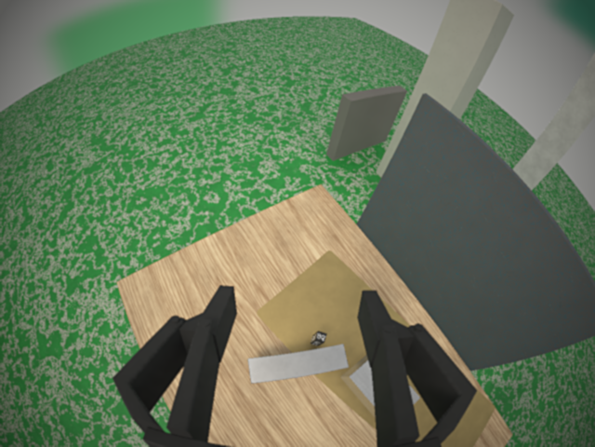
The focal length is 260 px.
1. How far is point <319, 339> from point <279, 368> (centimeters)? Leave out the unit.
8.5
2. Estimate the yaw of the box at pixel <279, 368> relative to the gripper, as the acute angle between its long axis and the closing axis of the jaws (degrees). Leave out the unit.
12
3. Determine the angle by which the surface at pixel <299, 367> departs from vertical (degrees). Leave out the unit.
90
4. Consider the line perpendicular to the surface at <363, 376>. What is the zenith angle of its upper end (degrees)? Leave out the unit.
0
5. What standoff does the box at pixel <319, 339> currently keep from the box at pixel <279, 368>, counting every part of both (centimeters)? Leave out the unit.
1.0
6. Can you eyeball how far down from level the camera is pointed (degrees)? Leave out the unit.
57
